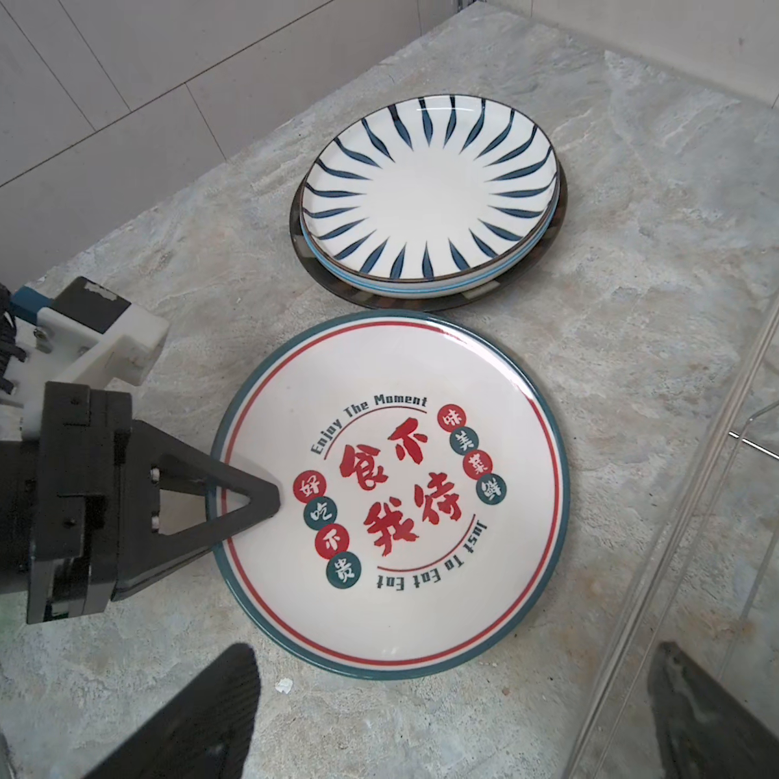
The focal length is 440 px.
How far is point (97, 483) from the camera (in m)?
0.163
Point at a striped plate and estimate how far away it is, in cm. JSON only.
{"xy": [427, 195], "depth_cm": 35.1}
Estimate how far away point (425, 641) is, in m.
0.224
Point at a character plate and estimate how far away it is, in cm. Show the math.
Position in the image: (390, 492)
Edge pixels: (387, 679), (400, 312)
Apparent span = √((400 - 387)² + (679 - 312)²) = 367 px
True span ≈ 20.2 cm
Distance = focal length · true span / apparent span = 440 · 20.2 / 367 = 24.2 cm
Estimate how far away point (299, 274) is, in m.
0.365
